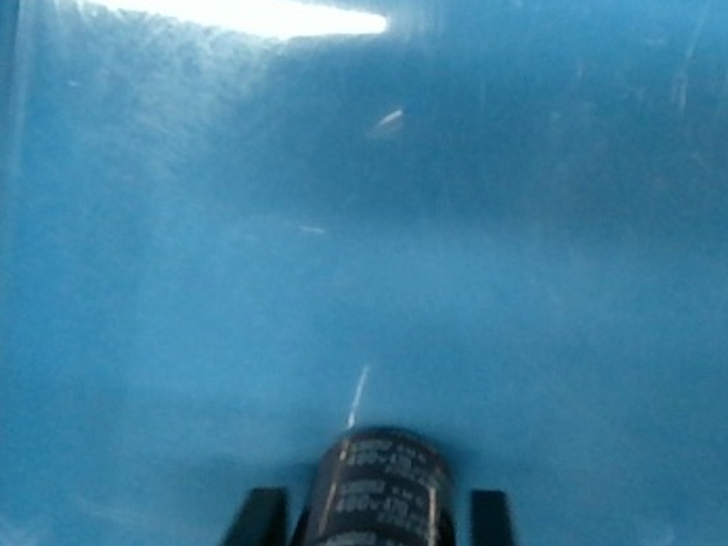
Depth reading at the point at (43, 528)?
Answer:
The depth is 17.8 centimetres.
Let me know the depth of the point at (655, 19).
Answer:
Its depth is about 14.1 centimetres.
Of the point at (68, 519) and the blue tray near (630, 206), which is a longer way from the camera?
Answer:
The farther one is the point at (68, 519).
between the point at (546, 57) and the point at (91, 502) which is further from camera
Answer:
The point at (91, 502), by depth.
